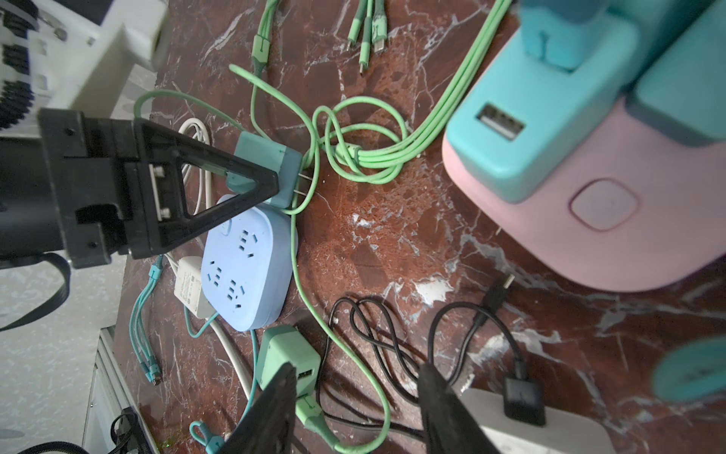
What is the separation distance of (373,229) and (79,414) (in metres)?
0.804

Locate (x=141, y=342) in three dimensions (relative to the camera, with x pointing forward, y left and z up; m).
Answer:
(0.387, 0.322, -0.162)

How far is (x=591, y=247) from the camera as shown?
91mm

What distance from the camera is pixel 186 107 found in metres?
0.366

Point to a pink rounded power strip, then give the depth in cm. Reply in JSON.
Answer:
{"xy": [551, 235], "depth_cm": 9.8}

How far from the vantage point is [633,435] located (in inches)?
4.06

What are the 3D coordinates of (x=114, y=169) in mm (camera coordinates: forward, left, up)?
(123, 115, 27)

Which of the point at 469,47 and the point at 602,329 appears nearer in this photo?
the point at 602,329

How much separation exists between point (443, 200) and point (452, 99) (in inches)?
2.09

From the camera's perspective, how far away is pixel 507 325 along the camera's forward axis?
130 mm

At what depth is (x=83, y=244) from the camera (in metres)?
0.116

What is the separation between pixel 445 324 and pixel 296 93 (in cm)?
21.5

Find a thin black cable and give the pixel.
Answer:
(373, 337)

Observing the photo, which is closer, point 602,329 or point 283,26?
point 602,329

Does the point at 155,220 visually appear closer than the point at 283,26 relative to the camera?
Yes

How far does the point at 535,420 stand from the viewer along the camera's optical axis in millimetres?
106

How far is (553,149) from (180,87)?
0.480 meters

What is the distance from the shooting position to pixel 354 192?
0.189 meters

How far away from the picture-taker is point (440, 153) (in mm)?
155
